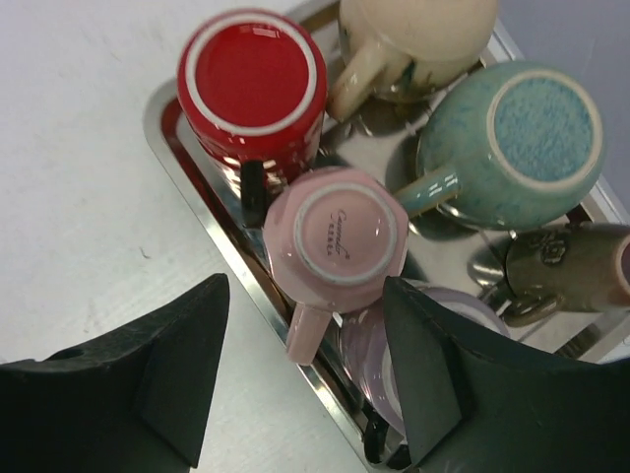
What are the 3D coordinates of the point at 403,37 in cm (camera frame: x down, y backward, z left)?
(-11.7, -22.8, -5.3)

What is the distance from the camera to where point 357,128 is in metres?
0.30

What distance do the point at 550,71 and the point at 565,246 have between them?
0.11m

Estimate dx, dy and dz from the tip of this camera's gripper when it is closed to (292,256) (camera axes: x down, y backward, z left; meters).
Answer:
(-0.009, -0.020, 0.006)

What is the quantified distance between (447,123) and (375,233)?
0.10m

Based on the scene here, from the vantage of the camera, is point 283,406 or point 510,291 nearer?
point 283,406

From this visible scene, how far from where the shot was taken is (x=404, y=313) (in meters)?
0.12

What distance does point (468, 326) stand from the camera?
92 millimetres

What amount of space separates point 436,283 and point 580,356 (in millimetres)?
123

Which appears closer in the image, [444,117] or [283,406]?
[444,117]

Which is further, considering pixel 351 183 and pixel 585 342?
pixel 585 342

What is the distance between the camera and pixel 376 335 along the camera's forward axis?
0.20m

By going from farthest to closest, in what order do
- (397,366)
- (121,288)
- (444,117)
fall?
(121,288) → (444,117) → (397,366)

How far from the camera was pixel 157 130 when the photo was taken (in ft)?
0.91

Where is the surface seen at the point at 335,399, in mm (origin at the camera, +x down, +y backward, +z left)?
(116, -274, -16)

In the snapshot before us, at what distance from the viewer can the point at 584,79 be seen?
0.33 metres

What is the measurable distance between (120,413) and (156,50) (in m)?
0.30

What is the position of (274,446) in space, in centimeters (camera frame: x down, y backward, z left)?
(15.0, -27.2, 2.7)

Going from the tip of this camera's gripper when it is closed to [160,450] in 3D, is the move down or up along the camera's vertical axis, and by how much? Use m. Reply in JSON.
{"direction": "down", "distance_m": 0.028}

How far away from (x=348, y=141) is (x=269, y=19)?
11.0cm

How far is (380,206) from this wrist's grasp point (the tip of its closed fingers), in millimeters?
51

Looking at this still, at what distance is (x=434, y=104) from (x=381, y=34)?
0.10m

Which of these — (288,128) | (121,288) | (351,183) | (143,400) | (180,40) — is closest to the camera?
(143,400)

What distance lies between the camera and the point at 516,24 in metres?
0.34

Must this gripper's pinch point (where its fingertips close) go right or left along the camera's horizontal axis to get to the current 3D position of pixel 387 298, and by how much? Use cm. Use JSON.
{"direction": "right", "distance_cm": 3.0}

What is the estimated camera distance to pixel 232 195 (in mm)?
284

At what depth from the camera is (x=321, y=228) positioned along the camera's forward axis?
168 mm
